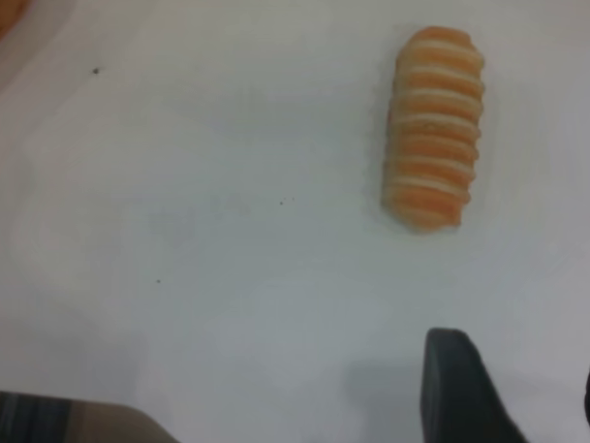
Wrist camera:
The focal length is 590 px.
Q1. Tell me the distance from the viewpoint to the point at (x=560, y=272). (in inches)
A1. 16.0

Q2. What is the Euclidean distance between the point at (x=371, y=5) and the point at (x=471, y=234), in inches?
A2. 7.5

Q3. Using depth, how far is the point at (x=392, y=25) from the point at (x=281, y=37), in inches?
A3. 3.4

